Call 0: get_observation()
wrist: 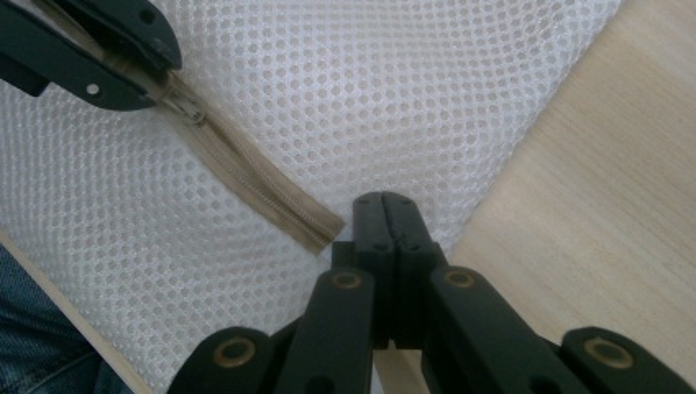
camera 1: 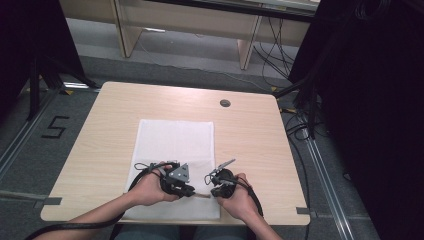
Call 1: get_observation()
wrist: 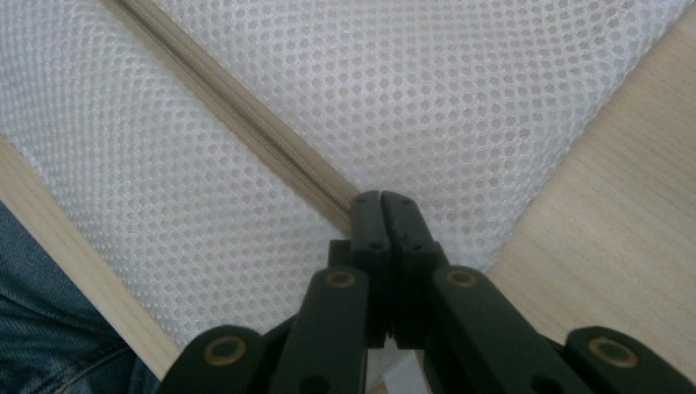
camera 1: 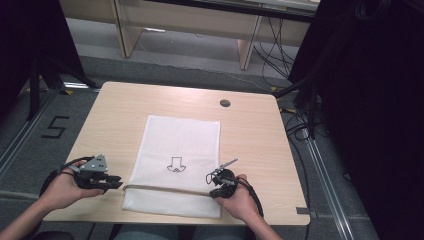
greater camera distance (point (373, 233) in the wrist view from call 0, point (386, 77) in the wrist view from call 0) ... point (386, 77) in the wrist view from call 0
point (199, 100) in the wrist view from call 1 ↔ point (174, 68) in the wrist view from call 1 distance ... 30 millimetres
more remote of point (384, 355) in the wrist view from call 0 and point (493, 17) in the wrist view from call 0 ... point (493, 17) in the wrist view from call 0
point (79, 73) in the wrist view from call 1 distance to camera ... 119 millimetres
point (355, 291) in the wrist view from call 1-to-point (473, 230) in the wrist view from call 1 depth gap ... 29 millimetres
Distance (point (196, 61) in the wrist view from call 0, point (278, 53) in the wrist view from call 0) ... 28 millimetres
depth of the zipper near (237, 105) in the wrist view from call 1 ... 103 millimetres
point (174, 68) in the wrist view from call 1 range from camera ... 124 millimetres
